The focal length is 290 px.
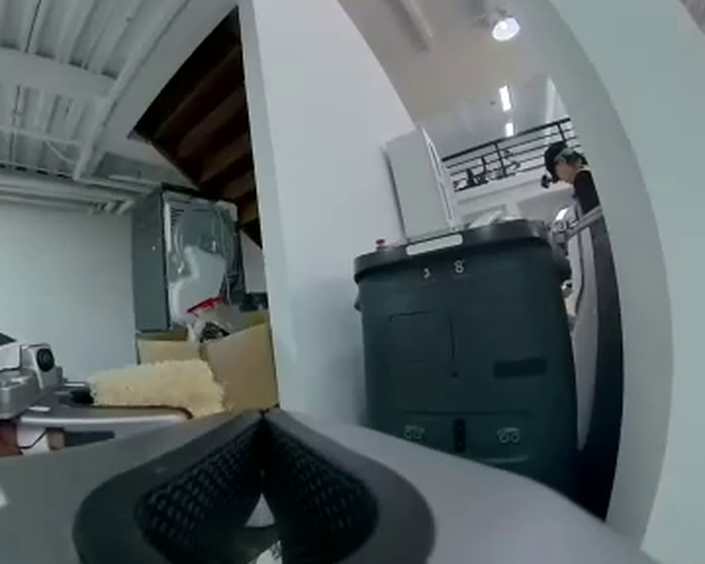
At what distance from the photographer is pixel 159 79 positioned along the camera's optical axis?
4.330 ft

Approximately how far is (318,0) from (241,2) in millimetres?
1134

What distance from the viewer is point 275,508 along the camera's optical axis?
0.307ft

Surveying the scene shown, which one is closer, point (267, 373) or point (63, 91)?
point (267, 373)

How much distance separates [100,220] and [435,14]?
4815mm

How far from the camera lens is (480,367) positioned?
2.242ft

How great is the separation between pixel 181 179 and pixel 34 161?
1677 mm

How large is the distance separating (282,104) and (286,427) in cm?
116.7

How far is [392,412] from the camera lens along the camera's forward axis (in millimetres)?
777

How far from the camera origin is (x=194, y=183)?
233.3 centimetres

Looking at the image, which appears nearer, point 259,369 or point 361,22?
point 259,369

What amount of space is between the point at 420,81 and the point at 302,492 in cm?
492.6

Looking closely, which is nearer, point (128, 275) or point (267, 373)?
point (267, 373)

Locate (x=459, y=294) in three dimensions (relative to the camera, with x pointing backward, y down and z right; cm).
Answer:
(-71.3, 3.0, 25.2)

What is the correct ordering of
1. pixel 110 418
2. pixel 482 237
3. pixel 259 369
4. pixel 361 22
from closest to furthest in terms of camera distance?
pixel 110 418 < pixel 482 237 < pixel 259 369 < pixel 361 22

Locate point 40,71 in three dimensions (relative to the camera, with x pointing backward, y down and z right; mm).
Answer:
(-889, -1328, -1797)

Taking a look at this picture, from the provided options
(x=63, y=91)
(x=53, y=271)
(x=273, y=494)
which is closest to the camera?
(x=273, y=494)

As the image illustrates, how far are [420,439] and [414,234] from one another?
126.7 cm

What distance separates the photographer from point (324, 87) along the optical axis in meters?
1.346

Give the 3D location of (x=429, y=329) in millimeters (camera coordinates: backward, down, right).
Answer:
(-741, 116, 190)

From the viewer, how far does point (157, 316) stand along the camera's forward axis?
1.409 metres

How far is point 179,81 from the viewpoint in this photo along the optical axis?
64.09 inches

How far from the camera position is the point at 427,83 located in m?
3.963
